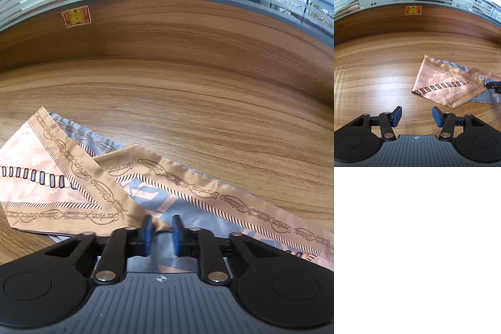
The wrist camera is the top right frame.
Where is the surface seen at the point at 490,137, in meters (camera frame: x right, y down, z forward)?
(0.055, 0.040, 0.047)

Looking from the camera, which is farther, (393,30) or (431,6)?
(393,30)

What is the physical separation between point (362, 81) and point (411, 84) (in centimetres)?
15.2

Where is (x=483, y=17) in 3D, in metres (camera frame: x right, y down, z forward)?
(0.334, -0.335, 0.312)

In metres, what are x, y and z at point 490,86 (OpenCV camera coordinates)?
(0.235, 0.008, 0.246)

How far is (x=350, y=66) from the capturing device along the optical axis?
0.282m

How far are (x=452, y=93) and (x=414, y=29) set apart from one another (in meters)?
0.319

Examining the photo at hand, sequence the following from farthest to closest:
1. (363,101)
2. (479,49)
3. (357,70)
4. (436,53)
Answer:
(479,49)
(436,53)
(357,70)
(363,101)

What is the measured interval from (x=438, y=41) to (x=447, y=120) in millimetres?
350

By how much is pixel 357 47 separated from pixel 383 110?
11.42 inches

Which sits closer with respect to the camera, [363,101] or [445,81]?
[363,101]

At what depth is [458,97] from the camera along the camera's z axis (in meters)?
0.256

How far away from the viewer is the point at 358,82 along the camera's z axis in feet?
0.839

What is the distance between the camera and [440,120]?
10.0 cm

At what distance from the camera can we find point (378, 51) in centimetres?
31.8

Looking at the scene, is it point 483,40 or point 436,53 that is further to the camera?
point 483,40

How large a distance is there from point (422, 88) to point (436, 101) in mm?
52

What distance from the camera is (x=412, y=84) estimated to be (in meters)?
0.265

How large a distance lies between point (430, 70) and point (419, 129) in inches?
6.81

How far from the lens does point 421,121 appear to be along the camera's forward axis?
0.728 ft

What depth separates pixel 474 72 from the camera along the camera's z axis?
302mm

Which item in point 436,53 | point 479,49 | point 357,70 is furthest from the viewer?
point 479,49

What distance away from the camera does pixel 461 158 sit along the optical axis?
3.7 cm
